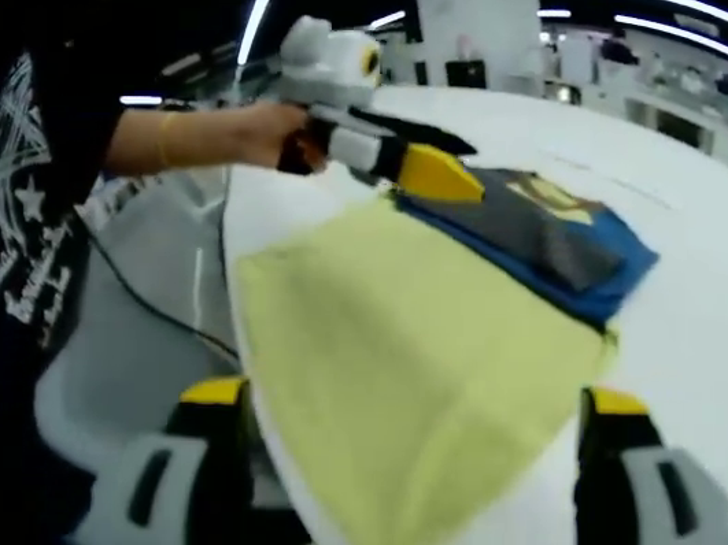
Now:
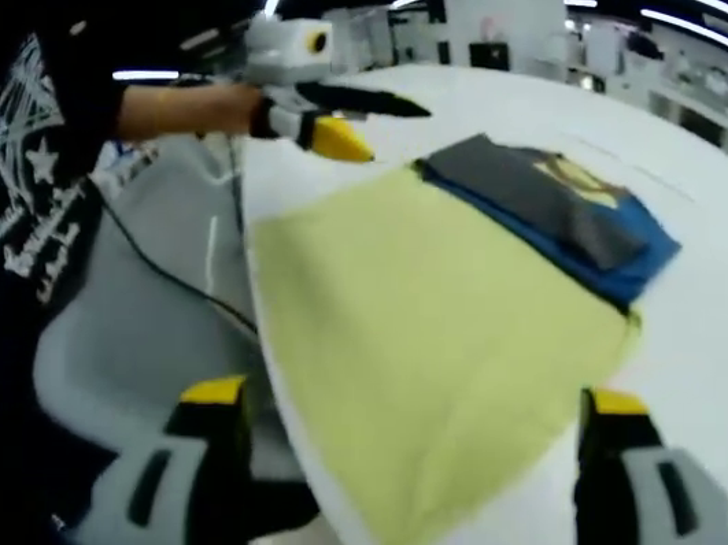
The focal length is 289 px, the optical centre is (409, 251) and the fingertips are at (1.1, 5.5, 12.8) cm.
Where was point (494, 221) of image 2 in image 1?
[467, 247]
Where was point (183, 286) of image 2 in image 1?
[170, 321]
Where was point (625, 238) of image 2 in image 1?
[601, 255]
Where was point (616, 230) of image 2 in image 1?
[591, 248]
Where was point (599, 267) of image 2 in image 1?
[574, 288]
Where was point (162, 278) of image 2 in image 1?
[149, 313]
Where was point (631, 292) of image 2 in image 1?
[607, 310]
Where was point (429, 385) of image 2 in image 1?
[409, 409]
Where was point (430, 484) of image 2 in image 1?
[415, 501]
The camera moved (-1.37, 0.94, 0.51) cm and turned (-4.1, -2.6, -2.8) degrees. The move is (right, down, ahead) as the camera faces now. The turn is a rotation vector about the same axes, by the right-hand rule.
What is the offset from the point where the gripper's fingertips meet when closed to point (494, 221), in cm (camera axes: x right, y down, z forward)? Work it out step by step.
In image 1: (467, 247)
Lens distortion: too large to triangulate
Estimated depth: about 28.9 cm
Right of the camera: about 8.8 cm
Down from the camera: about -3.2 cm
Offset = (right, down, depth) - fingertips = (8.8, -3.2, 28.9) - (1.1, 5.5, 12.8) = (7.7, -8.7, 16.1) cm
Is that point where the fingertips would close? no
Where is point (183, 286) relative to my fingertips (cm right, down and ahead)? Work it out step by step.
In image 1: (170, 321)
Lens distortion: too large to triangulate
Estimated depth: about 21.9 cm
Right of the camera: about -22.4 cm
Down from the camera: about 3.4 cm
Offset = (right, down, depth) - fingertips = (-22.4, 3.4, 21.9) - (1.1, 5.5, 12.8) = (-23.5, -2.1, 9.1) cm
Is that point where the fingertips would close? no
